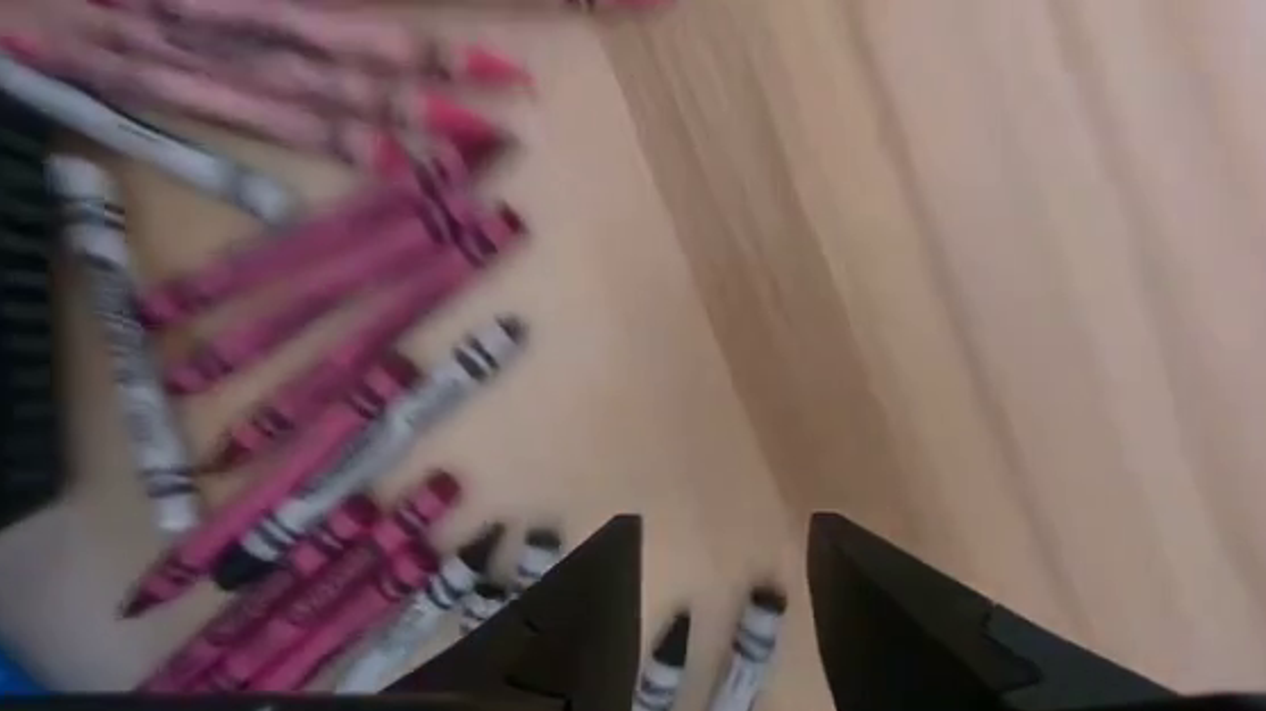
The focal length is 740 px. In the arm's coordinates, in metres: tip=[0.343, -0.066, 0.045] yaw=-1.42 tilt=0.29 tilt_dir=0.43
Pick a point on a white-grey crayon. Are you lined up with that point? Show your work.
White-grey crayon: at (69, 105)
Where the gripper would land: (734, 480)
Error right in the image ≈ -0.143 m
Error up in the image ≈ 0.080 m
Image right, in the arm's axes = (cos(yaw), sin(yaw)) = (cos(-1.42), sin(-1.42)) = (0.150, -0.989)
Image up, in the arm's axes = (-sin(yaw), cos(yaw)) = (0.989, 0.150)
Move = error right × image right + error up × image up = -0.143 × (0.150, -0.989) + 0.080 × (0.989, 0.150) = (0.058, 0.153) m
New position = tip + move = (0.343, -0.066) + (0.058, 0.153) = (0.401, 0.087) m
Distance to move = √(0.058² + 0.153²) = 0.164 m
Lined up (within 0.02 m)? 0.164 ≥ 0.02, so no
